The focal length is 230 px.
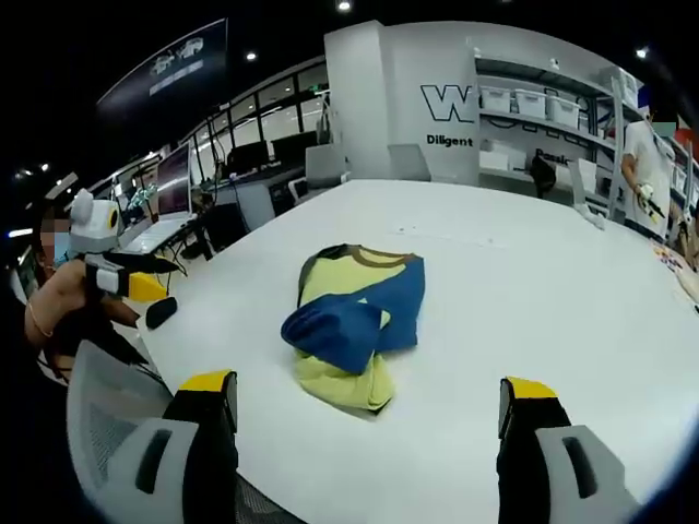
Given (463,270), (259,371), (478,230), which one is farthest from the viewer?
(478,230)

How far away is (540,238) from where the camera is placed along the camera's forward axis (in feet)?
1.62

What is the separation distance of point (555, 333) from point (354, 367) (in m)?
0.30

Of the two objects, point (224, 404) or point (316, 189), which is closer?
point (224, 404)

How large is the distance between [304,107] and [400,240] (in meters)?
3.70

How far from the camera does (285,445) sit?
0.18m

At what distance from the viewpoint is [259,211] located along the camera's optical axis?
214.3cm

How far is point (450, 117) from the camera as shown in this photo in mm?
2003

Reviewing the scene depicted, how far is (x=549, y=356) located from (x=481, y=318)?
12.7cm

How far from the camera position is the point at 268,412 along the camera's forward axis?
22.0 centimetres

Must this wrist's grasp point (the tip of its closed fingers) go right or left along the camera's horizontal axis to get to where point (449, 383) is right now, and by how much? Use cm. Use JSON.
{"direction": "right", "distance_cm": 9.1}

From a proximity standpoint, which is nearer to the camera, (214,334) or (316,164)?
(214,334)

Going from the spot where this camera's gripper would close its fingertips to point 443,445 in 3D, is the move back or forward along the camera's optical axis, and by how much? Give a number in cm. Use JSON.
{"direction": "forward", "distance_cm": 4.5}

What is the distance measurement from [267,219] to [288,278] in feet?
6.52

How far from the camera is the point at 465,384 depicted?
228 mm

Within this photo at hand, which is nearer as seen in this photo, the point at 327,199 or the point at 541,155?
the point at 327,199

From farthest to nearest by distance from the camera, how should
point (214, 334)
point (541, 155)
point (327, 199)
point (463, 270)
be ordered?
point (541, 155) → point (327, 199) → point (463, 270) → point (214, 334)

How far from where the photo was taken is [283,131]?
330.0cm

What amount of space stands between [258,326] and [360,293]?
178 mm

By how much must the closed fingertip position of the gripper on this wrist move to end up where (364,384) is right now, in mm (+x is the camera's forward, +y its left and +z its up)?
(104, 9, -67)

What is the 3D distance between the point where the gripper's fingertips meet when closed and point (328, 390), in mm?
149

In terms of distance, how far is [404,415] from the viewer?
8.26 inches

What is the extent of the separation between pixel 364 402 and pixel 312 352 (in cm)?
8.0

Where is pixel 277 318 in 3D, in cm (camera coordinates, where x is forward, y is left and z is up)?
(35.8, 14.0, -7.4)

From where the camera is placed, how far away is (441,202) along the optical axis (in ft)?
2.50

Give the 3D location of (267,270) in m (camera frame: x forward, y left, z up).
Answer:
(0.491, 0.216, 0.007)

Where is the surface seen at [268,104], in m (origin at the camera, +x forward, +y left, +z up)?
(3.084, 1.715, 3.078)
